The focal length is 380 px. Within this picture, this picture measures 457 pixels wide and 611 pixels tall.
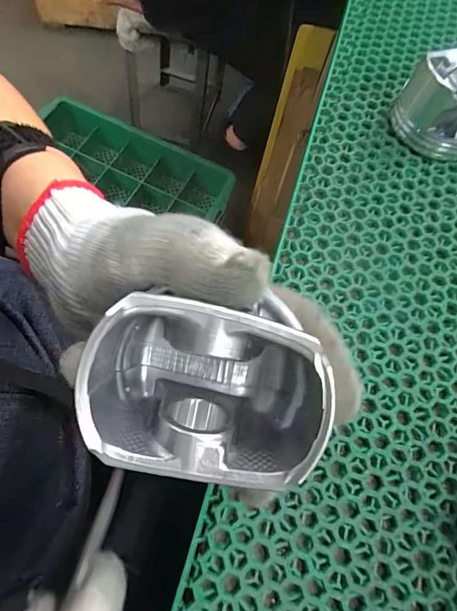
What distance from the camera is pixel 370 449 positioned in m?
0.218

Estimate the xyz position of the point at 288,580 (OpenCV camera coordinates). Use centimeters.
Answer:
(3.0, 14.1, 18.3)

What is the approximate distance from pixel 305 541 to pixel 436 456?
0.091 m

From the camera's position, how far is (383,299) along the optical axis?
0.262 metres

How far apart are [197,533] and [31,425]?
164 mm

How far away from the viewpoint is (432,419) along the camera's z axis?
9.03 inches

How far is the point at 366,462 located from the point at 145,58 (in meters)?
1.369

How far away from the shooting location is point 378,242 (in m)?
0.280

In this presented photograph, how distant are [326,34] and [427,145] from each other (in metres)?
0.509

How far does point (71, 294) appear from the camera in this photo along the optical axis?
159mm

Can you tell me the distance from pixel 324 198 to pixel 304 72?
566mm

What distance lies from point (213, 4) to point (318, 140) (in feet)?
2.114

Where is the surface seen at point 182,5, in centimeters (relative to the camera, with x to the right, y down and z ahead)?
(-9.4, -58.0, 78.7)

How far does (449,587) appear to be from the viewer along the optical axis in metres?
0.191

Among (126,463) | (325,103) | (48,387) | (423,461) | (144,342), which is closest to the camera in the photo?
(126,463)

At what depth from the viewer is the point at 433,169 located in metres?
0.315

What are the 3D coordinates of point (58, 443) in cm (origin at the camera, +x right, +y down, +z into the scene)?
(-14.5, 11.9, 30.2)

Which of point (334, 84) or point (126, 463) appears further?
point (334, 84)

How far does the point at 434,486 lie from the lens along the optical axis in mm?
213

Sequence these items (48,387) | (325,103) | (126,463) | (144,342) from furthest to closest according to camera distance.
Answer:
1. (325,103)
2. (48,387)
3. (144,342)
4. (126,463)

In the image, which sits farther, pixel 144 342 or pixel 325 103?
pixel 325 103

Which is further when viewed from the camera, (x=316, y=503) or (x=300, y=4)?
(x=300, y=4)

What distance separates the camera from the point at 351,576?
0.188 metres
